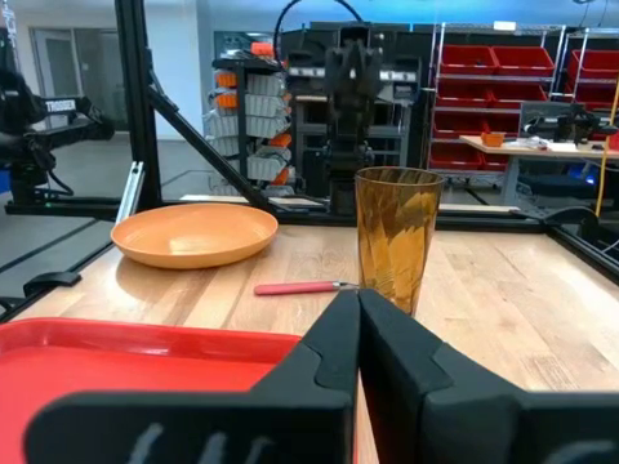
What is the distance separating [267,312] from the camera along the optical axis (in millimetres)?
459

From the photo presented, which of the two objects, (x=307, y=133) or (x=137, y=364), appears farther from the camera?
(x=307, y=133)

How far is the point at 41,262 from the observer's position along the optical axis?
2.58 m

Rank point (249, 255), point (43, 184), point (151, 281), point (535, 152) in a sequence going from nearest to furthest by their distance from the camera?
1. point (151, 281)
2. point (249, 255)
3. point (43, 184)
4. point (535, 152)

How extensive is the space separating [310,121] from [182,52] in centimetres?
210.8

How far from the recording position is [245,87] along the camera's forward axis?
2.52 meters

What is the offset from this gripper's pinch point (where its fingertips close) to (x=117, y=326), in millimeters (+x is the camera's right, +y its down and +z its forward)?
(-189, 69, 276)

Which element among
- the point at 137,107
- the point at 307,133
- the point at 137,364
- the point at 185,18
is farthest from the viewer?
the point at 185,18

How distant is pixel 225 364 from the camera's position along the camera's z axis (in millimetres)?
369

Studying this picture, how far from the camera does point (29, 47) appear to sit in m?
4.75

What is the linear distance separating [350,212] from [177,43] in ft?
16.13

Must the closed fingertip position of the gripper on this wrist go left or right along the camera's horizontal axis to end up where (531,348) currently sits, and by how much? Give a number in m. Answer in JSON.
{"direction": "right", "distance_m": 0.206}

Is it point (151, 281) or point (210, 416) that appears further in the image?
point (151, 281)

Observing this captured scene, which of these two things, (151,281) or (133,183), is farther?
(133,183)

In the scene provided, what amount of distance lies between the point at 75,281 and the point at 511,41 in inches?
178.51

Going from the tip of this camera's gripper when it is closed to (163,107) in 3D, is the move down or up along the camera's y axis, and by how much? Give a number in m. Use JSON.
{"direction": "up", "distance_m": 0.226}

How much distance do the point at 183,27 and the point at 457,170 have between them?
3468 millimetres

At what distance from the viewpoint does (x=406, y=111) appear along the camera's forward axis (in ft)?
11.67

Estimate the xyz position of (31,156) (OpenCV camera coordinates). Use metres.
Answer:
(-0.496, -0.135, 0.741)

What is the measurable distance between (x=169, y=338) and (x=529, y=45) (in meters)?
4.62

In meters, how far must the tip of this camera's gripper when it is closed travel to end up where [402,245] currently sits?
0.29

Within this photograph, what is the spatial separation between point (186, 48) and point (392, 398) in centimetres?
543.2

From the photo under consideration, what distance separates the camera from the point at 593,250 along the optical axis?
2.021ft

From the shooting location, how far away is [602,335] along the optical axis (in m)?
0.43

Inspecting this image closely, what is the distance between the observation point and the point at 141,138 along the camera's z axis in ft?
2.30

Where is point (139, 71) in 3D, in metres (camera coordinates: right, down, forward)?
(-0.273, -0.258, 0.669)

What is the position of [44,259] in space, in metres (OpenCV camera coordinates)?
(-1.682, 0.176, 2.635)
